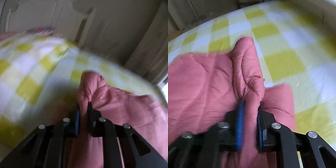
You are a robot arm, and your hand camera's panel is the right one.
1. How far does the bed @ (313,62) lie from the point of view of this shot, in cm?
17.1
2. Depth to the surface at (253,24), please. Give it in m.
0.279
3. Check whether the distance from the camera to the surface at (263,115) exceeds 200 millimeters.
No.
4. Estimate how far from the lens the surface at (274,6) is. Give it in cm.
32.2
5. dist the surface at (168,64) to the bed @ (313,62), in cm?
37.0
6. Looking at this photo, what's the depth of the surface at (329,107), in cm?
12.7
